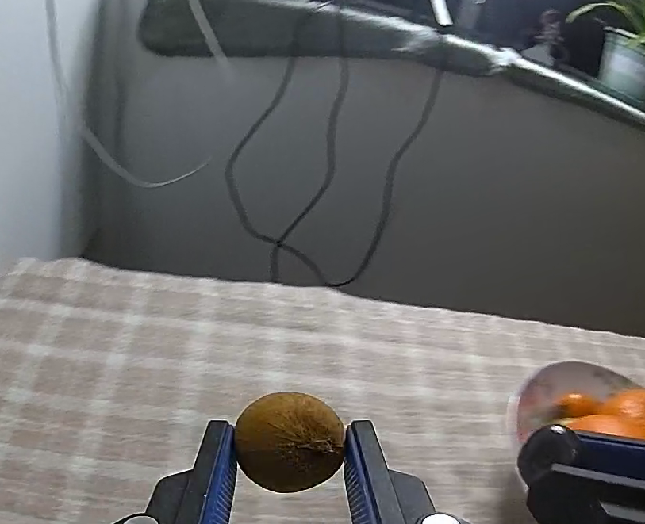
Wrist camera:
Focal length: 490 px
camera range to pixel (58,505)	7.2 in.
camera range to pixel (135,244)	24.6 in.
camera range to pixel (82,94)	18.5 in.
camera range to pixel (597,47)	44.7 in.
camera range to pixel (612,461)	4.9 in.
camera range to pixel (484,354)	13.8 in.
